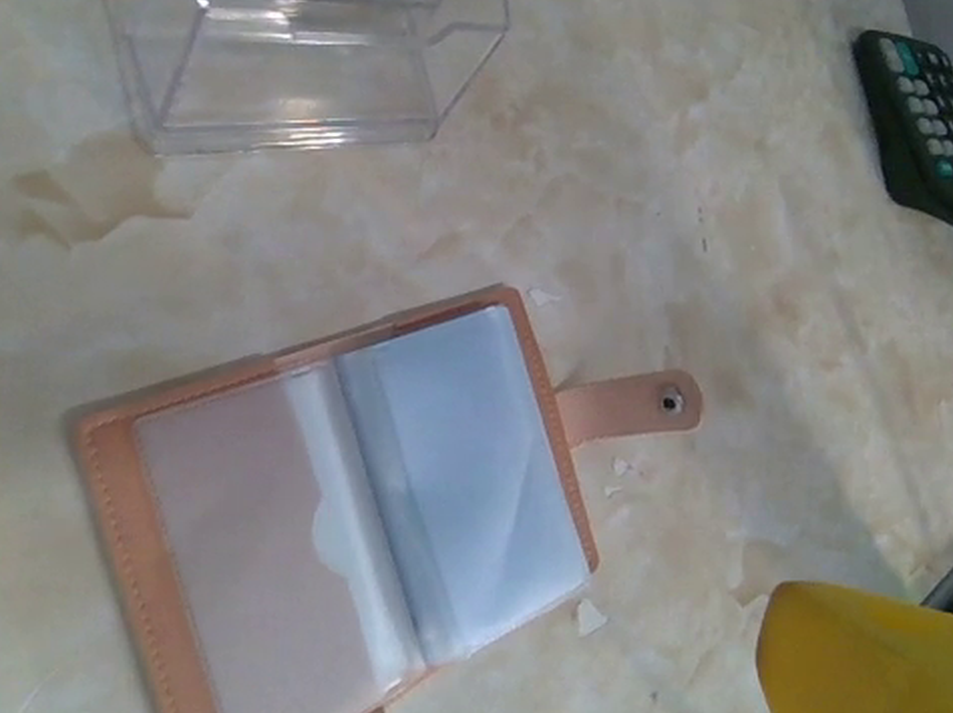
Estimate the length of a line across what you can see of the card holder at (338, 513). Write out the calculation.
True size ≈ 10.1 cm
Edge pixels: (357, 329), (461, 658)
Size in the image = sqrt((461 - 357)^2 + (658 - 329)^2) = 345 px
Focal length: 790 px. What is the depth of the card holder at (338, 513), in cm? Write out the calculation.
Distance = focal length * true size / size in the image = 790 * 10.1 / 345 = 23.1 cm
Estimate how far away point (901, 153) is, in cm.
46.7
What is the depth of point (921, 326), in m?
0.470
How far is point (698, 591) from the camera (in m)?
0.313
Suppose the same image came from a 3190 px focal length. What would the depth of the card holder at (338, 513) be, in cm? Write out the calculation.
Distance = focal length * true size / size in the image = 3190 * 10.1 / 345 = 93.4 cm
